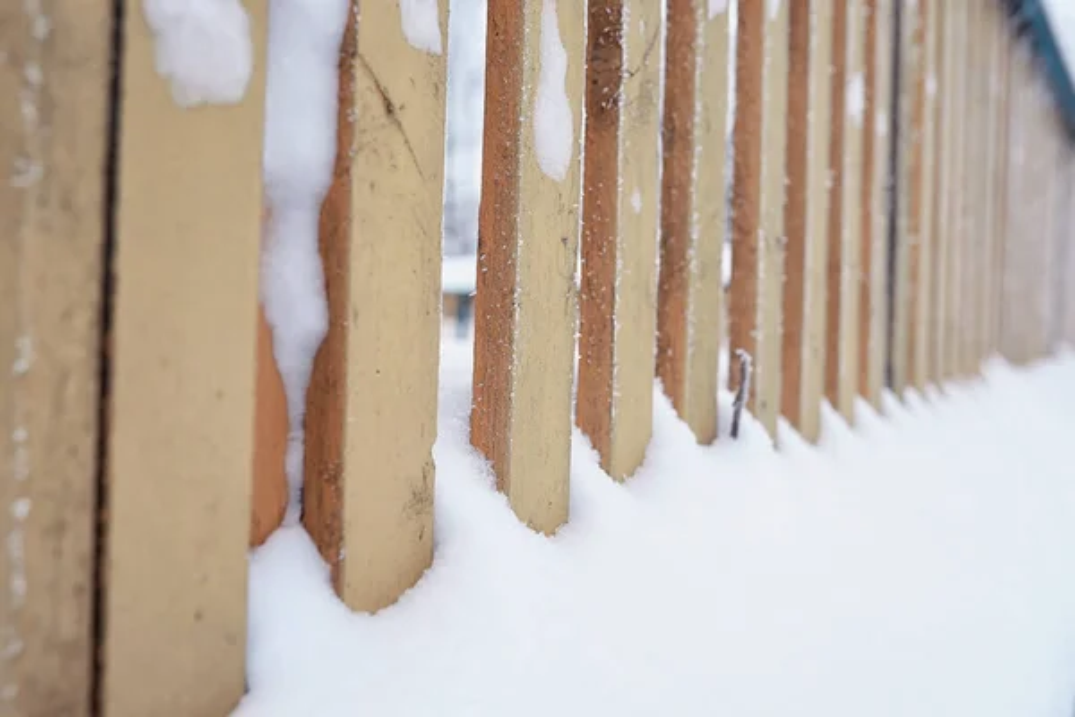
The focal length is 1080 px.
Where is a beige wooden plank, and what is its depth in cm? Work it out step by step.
Location: (1000, 178)
Edges: (1000, 9), (1000, 354)
Apparent size = 354 - 9 = 345 px
True size ~ 95.0 cm
Depth = focal length * true size / apparent size = 1080 * 95.0 / 345 = 297.4 cm
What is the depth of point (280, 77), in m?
0.94
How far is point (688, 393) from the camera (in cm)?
132.0
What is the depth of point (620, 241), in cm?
119.1
